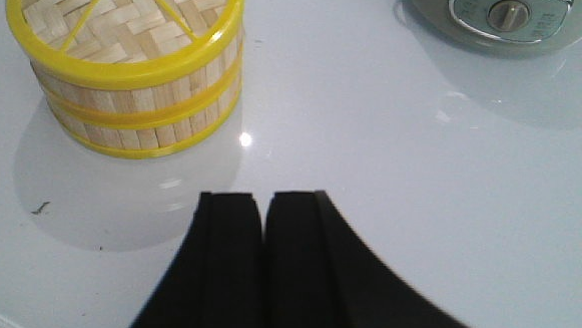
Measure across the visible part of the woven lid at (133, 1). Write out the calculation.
Actual size ≈ 21.3 cm
Endpoints: (7, 1), (242, 1)
Size in the image = 242 - 7 = 235 px
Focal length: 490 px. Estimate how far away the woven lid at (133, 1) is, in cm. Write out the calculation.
Depth = focal length × actual size / size in the image = 490 × 21.3 / 235 = 44.4 cm
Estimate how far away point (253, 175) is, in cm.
51.2
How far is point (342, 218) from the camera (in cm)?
10.3
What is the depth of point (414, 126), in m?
0.557
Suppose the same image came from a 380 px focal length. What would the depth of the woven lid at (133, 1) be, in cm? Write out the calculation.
Depth = focal length × actual size / size in the image = 380 × 21.3 / 235 = 34.4 cm
